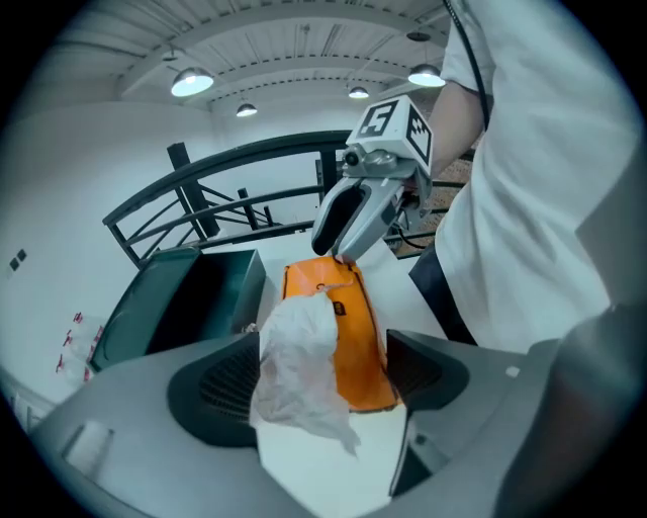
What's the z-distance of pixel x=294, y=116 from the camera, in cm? I'd estimate 283.9 cm.
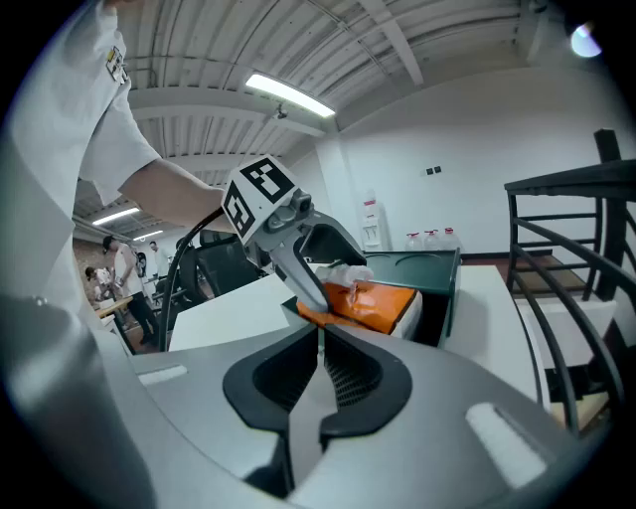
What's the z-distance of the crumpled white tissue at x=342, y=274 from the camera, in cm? I'd estimate 18.3 cm.
